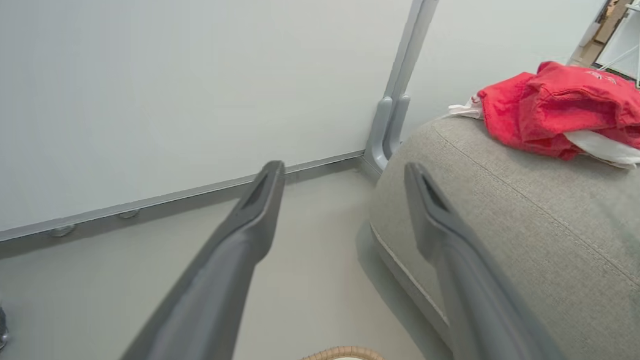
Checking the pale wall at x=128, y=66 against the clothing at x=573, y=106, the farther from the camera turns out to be the pale wall.
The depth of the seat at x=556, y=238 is 12 inches.
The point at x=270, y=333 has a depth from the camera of 20 inches.
